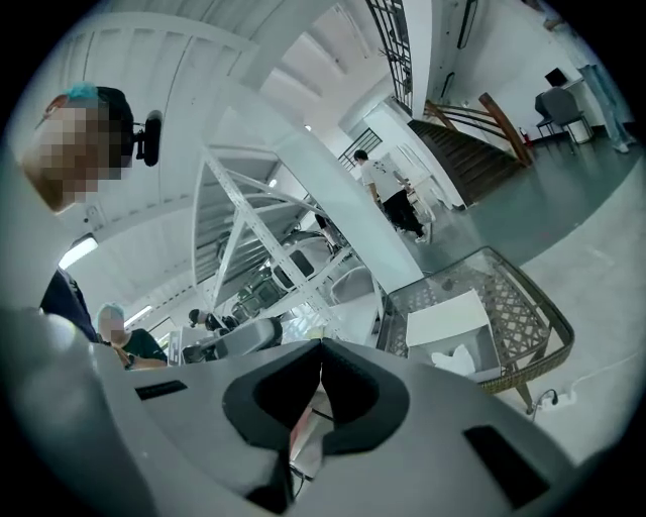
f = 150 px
please estimate depth for the box at 451,328
The box at 451,328 sits about 335 millimeters away.

How distant is the box at 451,328 from the point at 437,189?
Just about 2885 millimeters.

Depth of the point at 365,269 from the viewer?
1139 millimeters from the camera.

Is the point at 419,280 farther from the camera than the point at 435,136, or is it the other way around?
That would be the point at 435,136.

I want to know how far the point at 277,292 is from the camera.
The point at 277,292 sits about 944 millimeters away.

Which is farther away in this picture, the point at 381,142 or the point at 437,189?
The point at 381,142 is further away.

Is the point at 400,293 more distant from the camera than 2000 millimeters? (yes/no)
no

